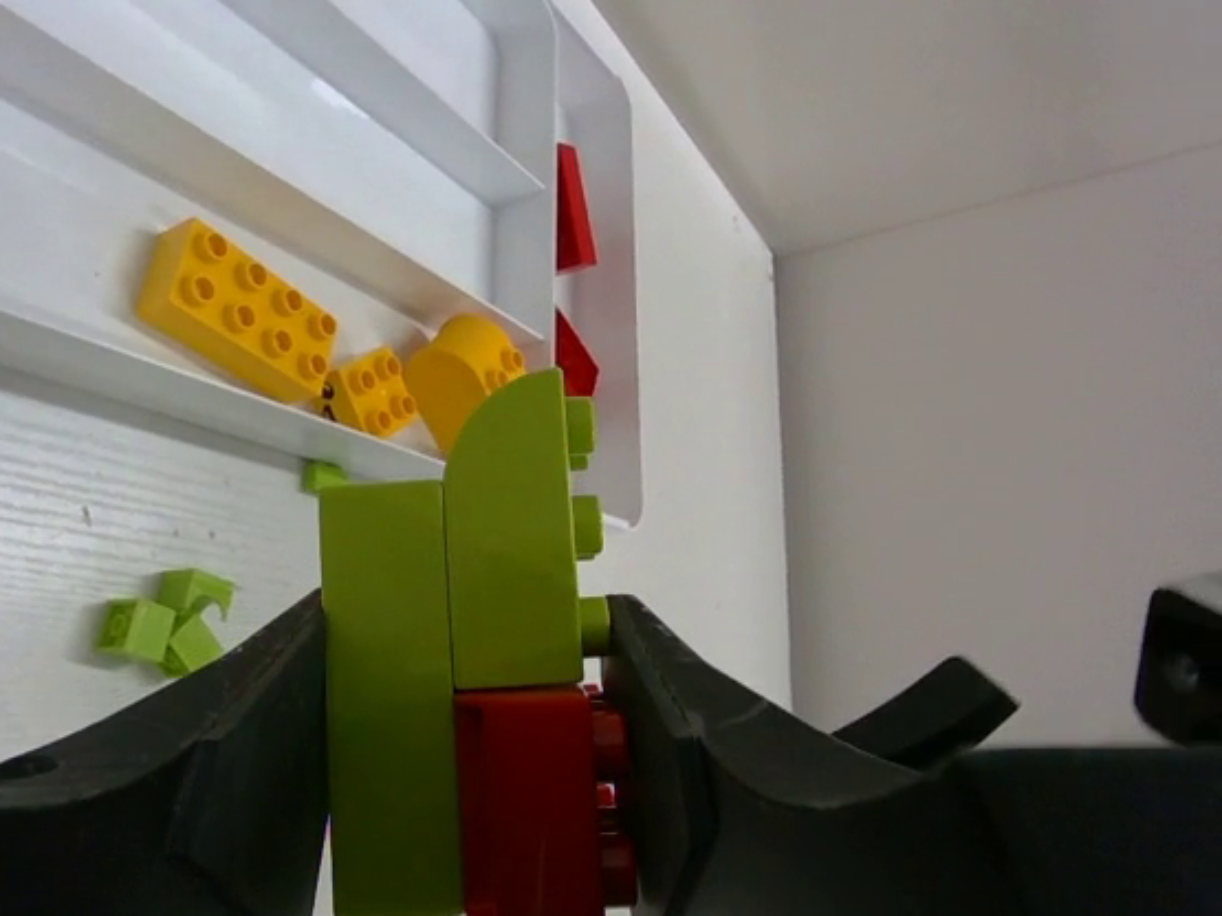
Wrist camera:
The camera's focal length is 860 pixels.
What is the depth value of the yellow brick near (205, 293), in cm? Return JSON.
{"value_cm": 26.6}
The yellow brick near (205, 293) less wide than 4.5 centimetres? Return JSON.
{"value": true}
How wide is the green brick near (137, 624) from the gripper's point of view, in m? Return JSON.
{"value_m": 0.019}
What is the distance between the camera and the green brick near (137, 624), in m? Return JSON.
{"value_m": 0.244}
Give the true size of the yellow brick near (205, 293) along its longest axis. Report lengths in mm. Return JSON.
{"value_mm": 65}
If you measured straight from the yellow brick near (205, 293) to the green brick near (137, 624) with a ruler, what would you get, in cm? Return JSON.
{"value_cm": 10.3}
